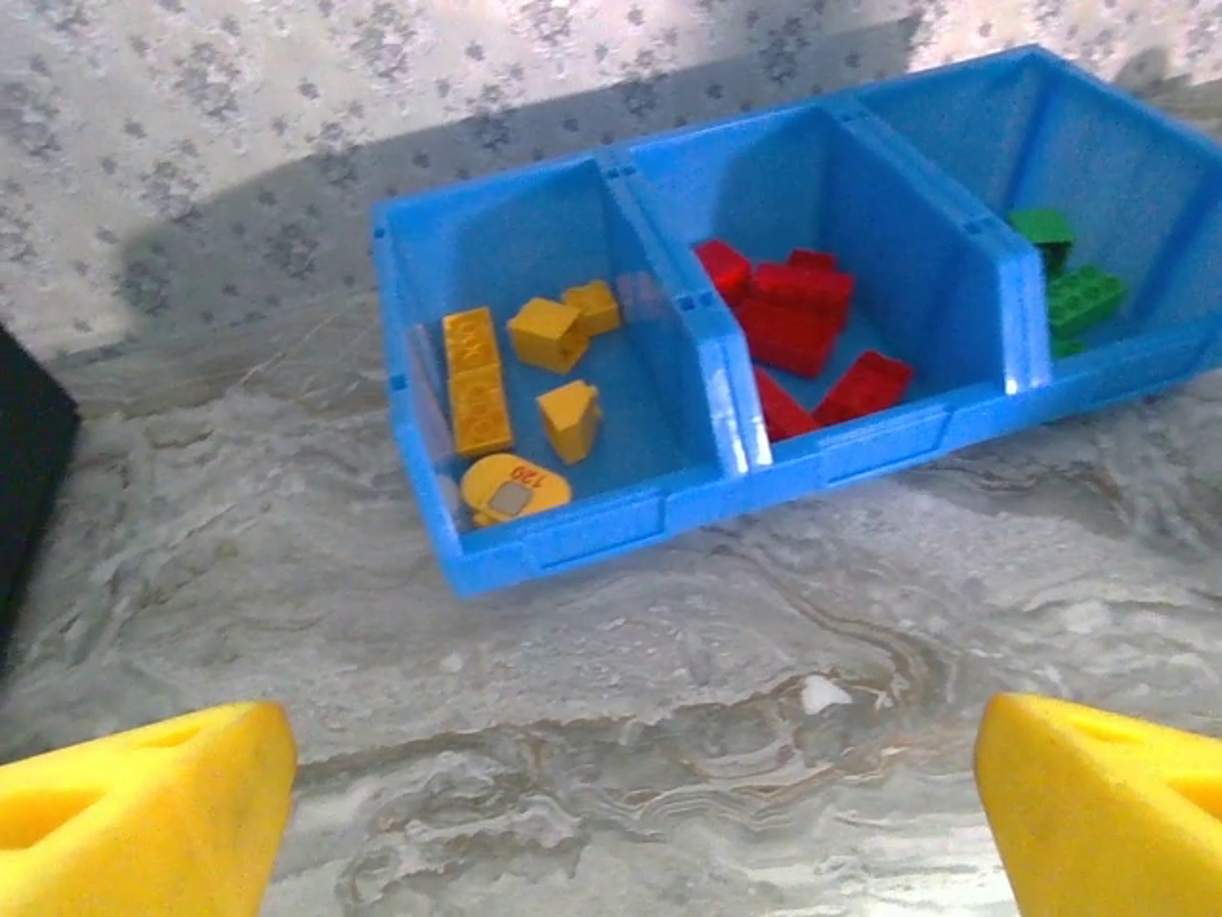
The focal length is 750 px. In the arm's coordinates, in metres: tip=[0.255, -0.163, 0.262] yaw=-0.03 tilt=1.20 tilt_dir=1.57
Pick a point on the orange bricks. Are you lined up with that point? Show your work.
Orange bricks: pixel (480, 383)
Where the gripper would land if lowered straight down: below the picture
Error right in the picture ≈ -0.112 m
Error up in the picture ≈ 0.319 m
Picture right, in the arm's axes = (cos(yaw), sin(yaw)) = (cos(-0.03), sin(-0.03)) = (1.000, -0.030)
Picture up, in the arm's axes = (-sin(yaw), cos(yaw)) = (0.030, 1.000)
Move = error right × picture right + error up × picture up = -0.112 × (1.000, -0.030) + 0.319 × (0.030, 1.000) = (-0.102, 0.322) m
Goal = tip + move = (0.255, -0.163) + (-0.102, 0.322) = (0.153, 0.159) m
Distance to move = √((-0.102)² + 0.322²) = 0.338 m
Lined up (within 0.02 m)? 0.338 ≥ 0.02, so no
